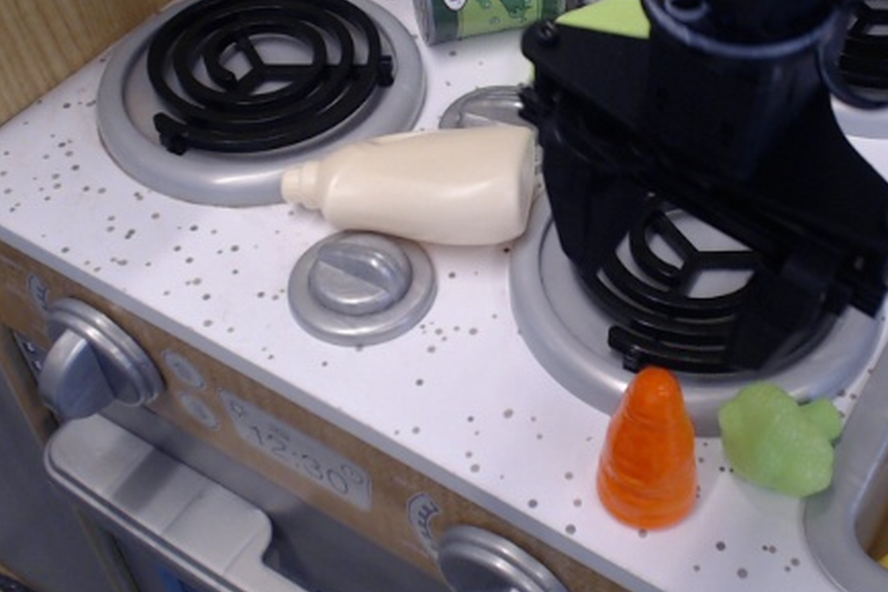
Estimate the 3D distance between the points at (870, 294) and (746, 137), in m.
0.051
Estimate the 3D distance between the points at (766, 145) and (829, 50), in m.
0.027
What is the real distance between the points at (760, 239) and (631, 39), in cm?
5.6
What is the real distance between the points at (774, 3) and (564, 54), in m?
0.074
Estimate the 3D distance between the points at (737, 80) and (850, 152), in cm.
4.4
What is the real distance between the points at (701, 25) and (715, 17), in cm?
0.3
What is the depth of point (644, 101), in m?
0.271
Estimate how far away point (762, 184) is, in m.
0.271
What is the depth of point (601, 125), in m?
0.302
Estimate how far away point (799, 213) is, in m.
0.268
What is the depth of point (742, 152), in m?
0.261
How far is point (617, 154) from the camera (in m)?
0.301
